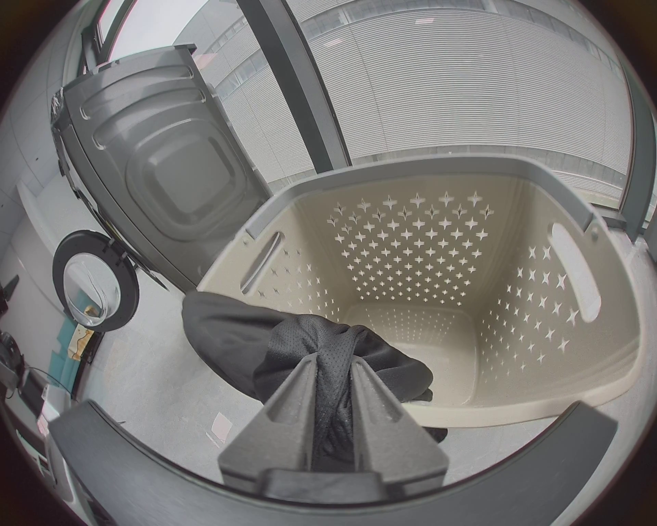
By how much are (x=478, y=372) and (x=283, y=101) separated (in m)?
0.976

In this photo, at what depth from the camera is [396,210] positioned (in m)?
0.252

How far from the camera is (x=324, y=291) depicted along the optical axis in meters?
0.374

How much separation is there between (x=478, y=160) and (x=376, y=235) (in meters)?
0.188

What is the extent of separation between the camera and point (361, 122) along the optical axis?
51.9cm

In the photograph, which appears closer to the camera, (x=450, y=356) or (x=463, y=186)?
(x=463, y=186)

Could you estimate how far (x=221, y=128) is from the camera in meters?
0.358

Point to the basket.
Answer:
(520, 288)

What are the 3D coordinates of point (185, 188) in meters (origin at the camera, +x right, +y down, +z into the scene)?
(-0.316, -0.164, 0.309)

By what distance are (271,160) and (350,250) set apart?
2.151ft

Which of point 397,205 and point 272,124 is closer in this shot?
point 397,205

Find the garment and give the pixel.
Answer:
(301, 342)

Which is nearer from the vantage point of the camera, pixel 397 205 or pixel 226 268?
pixel 226 268

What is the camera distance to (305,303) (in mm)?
328

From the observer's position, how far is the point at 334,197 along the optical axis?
270 mm

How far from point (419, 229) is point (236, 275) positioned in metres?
0.270

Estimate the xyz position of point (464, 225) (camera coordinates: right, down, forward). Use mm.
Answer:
(200, -55, 222)

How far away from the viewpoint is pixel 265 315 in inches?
5.50

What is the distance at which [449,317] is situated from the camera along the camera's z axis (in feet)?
1.152
